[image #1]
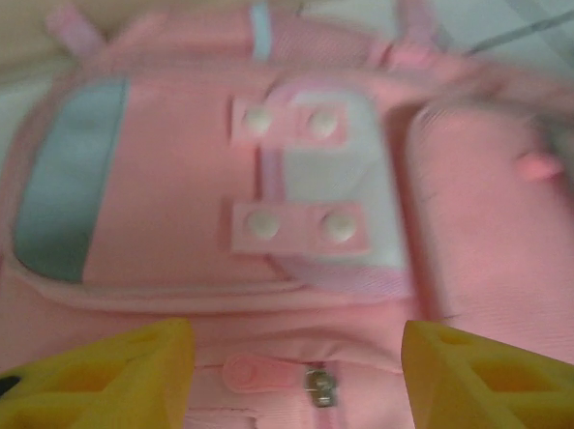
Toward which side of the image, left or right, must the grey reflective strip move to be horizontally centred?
Right
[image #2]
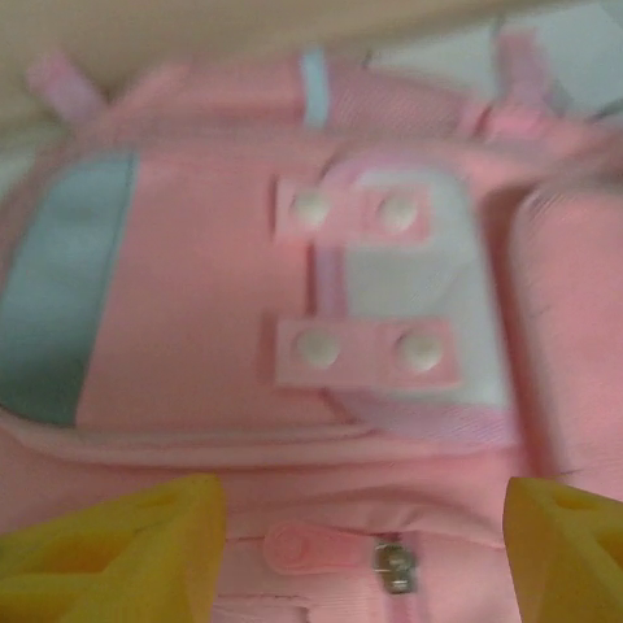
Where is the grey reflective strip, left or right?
Left
